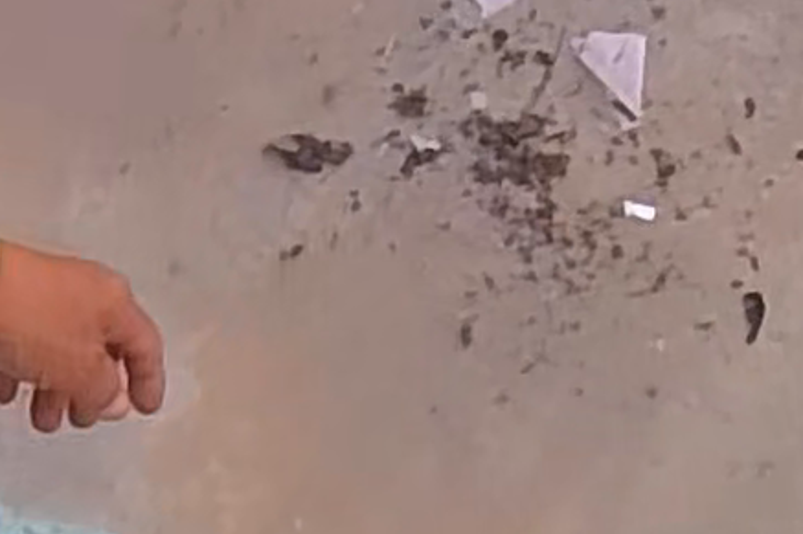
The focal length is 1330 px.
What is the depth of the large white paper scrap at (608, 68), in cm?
135.4
